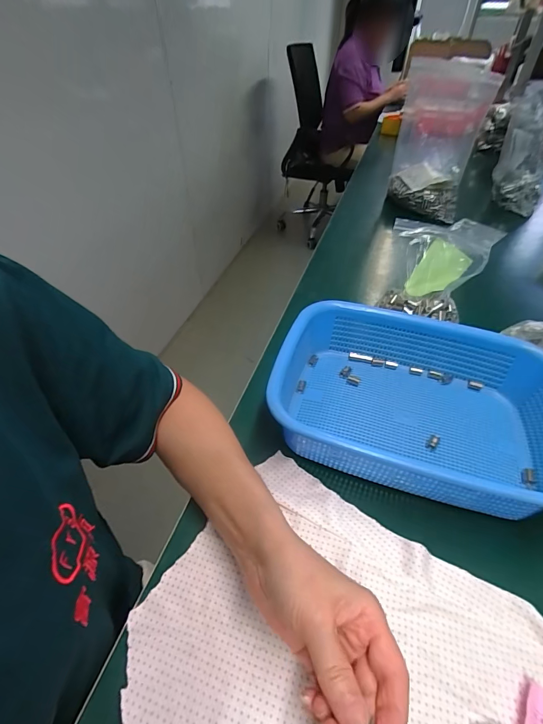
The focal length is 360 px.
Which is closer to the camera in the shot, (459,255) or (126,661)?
(126,661)

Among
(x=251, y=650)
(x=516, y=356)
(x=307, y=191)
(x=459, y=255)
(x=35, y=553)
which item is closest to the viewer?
(x=35, y=553)

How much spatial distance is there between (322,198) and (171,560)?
2584 mm

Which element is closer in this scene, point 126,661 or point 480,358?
point 126,661

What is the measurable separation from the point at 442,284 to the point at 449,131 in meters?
1.29

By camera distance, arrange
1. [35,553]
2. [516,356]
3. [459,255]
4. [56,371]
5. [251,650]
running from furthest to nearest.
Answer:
[459,255] > [516,356] > [251,650] > [56,371] > [35,553]

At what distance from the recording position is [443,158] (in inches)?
30.77

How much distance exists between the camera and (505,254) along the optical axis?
1.44m

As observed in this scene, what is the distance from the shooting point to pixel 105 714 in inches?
9.18

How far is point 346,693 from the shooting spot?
18.8 cm

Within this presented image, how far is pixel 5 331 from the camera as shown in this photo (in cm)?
20.2

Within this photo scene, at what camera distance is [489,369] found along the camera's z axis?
0.43 metres

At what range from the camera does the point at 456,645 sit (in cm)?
26.5

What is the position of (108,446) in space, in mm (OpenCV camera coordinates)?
(-132, 69, 293)

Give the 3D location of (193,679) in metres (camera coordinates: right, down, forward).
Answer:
(-0.053, 0.217, 0.248)

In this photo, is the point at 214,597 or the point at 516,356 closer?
the point at 214,597

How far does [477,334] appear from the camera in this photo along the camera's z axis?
16.45 inches

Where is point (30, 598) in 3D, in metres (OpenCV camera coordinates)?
(-0.118, 0.116, 0.177)

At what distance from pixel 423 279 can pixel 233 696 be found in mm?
532

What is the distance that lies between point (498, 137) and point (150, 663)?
155.4 cm

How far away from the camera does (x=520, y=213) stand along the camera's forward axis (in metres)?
0.87

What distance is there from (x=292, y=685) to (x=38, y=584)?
182 mm

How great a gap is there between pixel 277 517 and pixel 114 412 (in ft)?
0.50
